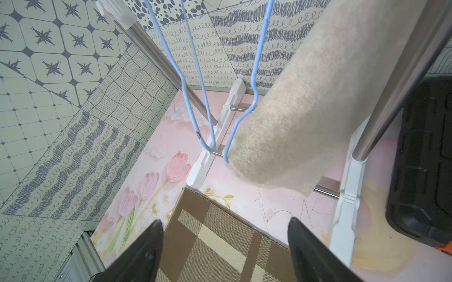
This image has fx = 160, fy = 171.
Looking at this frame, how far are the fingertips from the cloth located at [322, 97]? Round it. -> It measures 14 centimetres.
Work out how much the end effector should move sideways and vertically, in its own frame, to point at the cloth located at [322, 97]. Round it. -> It's 10 centimetres to the right and 5 centimetres up.
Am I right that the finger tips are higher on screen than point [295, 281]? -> Yes.
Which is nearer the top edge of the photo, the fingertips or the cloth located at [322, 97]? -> The cloth located at [322, 97] is nearer the top of the photo than the fingertips.
